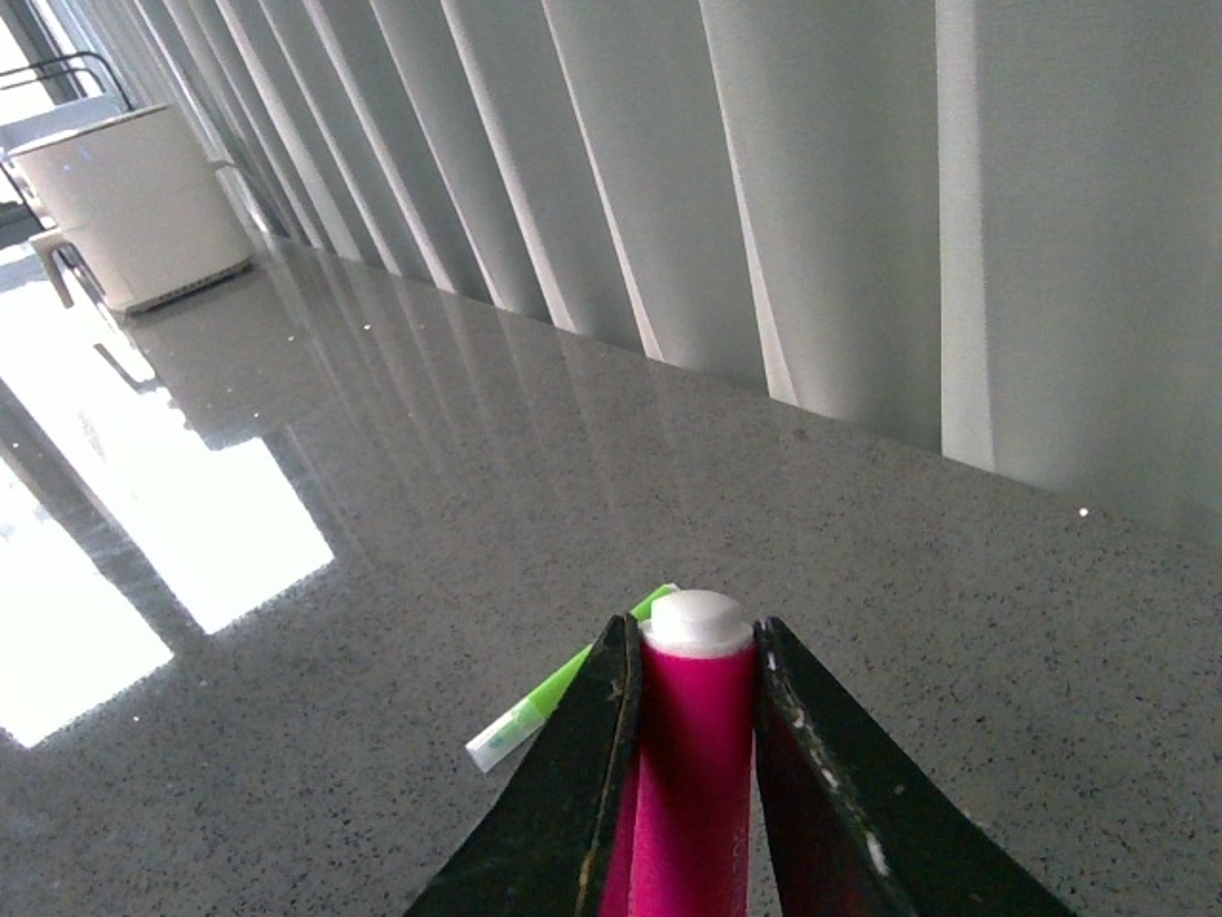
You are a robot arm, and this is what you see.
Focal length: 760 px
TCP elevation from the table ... 22 cm
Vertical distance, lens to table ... 29 cm
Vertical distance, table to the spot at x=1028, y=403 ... 5 cm
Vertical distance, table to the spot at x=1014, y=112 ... 20 cm
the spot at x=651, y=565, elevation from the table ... 0 cm
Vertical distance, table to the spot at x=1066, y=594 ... 0 cm
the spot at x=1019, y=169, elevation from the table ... 18 cm
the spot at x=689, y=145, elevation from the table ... 18 cm
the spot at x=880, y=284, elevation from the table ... 10 cm
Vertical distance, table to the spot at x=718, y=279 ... 8 cm
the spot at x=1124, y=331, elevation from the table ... 9 cm
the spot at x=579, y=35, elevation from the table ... 27 cm
